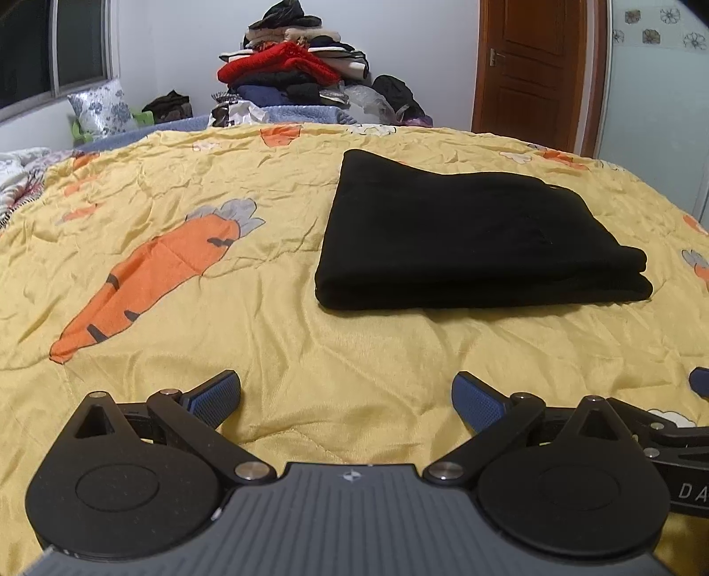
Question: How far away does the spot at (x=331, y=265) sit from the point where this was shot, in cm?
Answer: 18.6 centimeters

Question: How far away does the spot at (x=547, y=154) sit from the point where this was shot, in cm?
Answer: 55.2 centimeters

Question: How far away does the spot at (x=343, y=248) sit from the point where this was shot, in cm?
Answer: 20.0 centimeters

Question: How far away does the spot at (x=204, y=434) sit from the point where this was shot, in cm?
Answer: 7.1 centimeters

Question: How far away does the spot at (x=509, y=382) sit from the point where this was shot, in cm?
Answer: 14.6 centimeters

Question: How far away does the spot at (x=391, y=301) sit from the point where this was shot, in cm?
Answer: 18.4 centimeters

